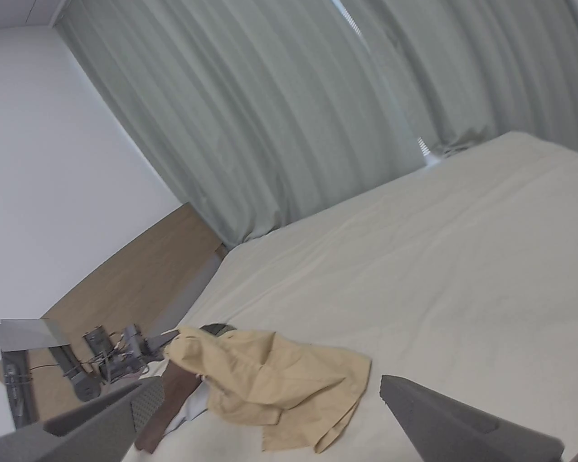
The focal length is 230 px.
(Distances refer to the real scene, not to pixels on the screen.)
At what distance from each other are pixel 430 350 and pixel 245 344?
14.88 inches

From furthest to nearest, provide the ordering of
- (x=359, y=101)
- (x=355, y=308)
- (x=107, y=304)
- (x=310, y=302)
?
(x=359, y=101)
(x=107, y=304)
(x=310, y=302)
(x=355, y=308)

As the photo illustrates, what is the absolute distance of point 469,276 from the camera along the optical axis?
0.457 metres

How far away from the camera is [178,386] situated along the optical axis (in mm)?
579

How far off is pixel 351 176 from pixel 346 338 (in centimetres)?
102.0

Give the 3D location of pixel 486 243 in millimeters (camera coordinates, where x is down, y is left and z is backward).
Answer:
(16, -507, -506)

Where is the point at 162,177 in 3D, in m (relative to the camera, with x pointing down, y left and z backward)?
(-0.400, 0.894, -1.540)

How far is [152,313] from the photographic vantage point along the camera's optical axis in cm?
104.0

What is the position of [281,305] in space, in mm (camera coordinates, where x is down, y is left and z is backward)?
(252, 25, -771)

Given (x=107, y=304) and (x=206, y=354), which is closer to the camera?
(x=206, y=354)

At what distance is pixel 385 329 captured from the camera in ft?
1.540

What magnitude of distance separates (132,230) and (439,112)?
70.48 inches

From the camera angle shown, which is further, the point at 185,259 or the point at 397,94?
the point at 185,259

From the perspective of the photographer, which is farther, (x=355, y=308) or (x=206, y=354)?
(x=355, y=308)

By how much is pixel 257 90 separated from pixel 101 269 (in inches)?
48.14

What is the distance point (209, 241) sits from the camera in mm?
1614

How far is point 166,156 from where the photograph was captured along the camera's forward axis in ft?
4.808

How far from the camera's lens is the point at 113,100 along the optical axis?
1294 mm

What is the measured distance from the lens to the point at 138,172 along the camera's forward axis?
4.647ft

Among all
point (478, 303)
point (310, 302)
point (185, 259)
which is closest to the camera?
point (478, 303)

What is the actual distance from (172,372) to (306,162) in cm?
122.6

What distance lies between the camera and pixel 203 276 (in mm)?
1443

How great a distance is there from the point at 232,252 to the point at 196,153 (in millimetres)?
725
